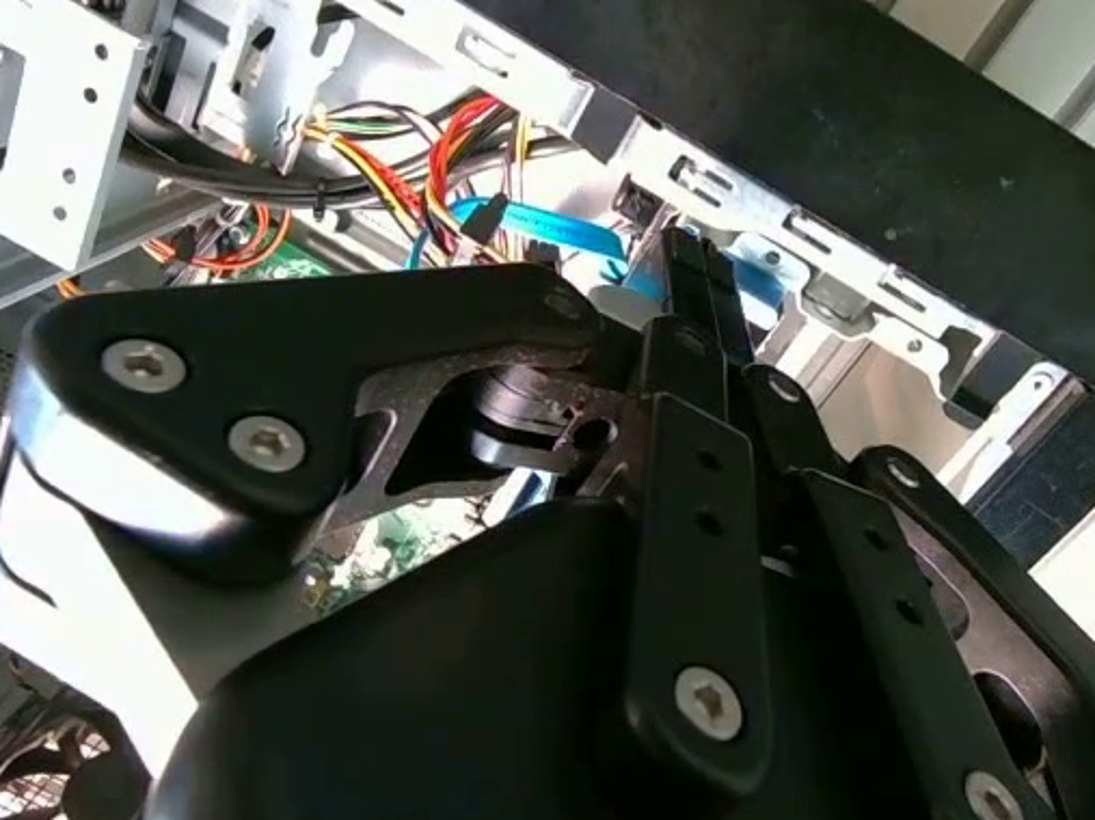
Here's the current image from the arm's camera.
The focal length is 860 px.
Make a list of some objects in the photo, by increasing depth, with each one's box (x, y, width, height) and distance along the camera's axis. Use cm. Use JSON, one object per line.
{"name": "black cable", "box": [127, 95, 154, 88], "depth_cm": 23.3}
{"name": "red and yellow wire", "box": [305, 125, 138, 140], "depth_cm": 27.0}
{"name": "black cable", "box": [121, 136, 255, 73], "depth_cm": 29.1}
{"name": "red and yellow wire", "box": [145, 205, 147, 71], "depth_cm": 33.5}
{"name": "green circuit board", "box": [238, 244, 97, 39], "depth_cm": 35.2}

